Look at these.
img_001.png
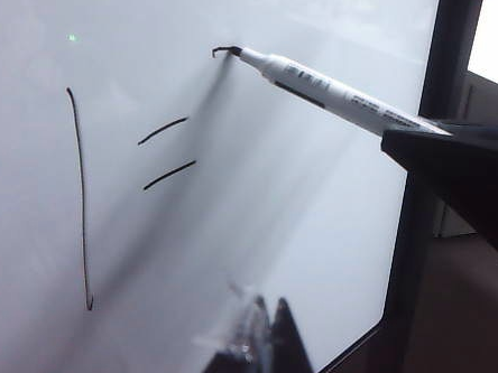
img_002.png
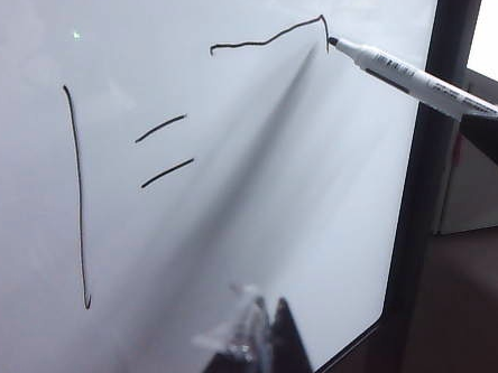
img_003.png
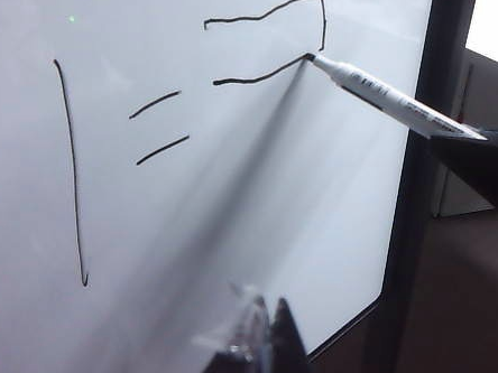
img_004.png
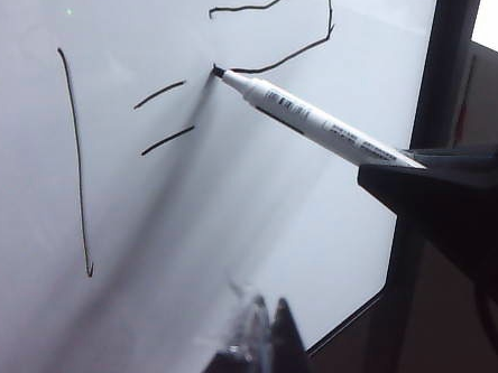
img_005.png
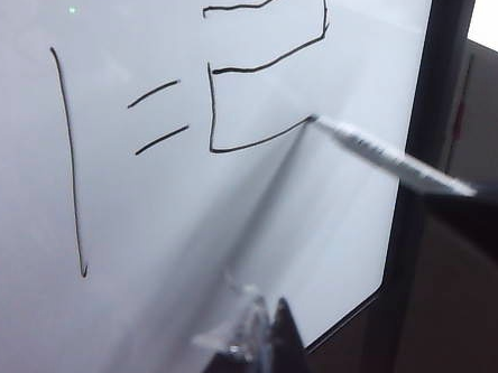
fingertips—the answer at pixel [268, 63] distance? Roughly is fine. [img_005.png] It measures 0.21 m.
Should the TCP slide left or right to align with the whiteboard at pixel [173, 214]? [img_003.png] Left, judging by the image.
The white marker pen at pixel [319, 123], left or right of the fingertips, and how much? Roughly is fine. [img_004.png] 0.01 m right or so.
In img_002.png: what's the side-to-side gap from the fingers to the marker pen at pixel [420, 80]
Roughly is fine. About 0.06 m right, I think.
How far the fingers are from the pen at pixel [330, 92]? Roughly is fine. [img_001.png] That's about 0.16 m.
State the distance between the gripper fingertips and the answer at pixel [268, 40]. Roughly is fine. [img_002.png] My estimate: 0.20 m.
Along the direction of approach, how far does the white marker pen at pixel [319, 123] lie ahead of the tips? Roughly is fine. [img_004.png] 0.15 m.
